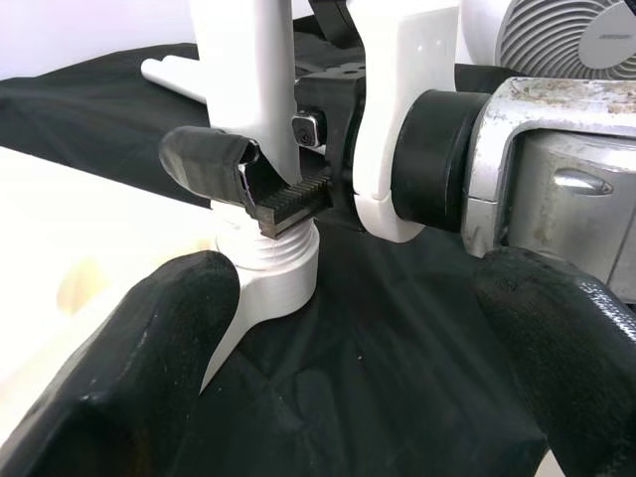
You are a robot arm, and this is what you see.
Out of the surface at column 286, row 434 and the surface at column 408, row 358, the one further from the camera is the surface at column 408, row 358.
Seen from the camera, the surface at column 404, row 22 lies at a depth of 102 mm.
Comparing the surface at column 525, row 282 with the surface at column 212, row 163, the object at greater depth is the surface at column 212, row 163.
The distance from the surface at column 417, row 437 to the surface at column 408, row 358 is 34 mm.
